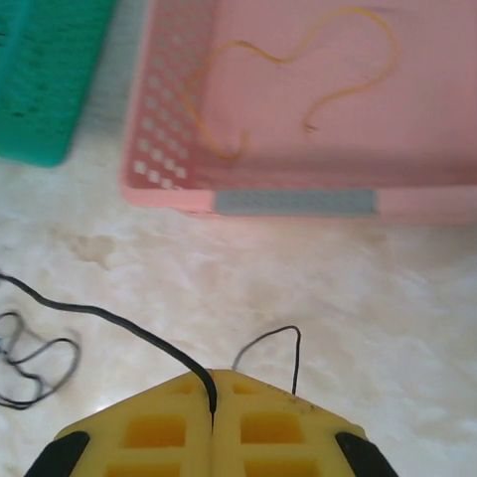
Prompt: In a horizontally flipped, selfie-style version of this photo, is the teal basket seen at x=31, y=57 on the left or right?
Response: right

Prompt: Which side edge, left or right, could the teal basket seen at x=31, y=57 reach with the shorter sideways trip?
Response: left

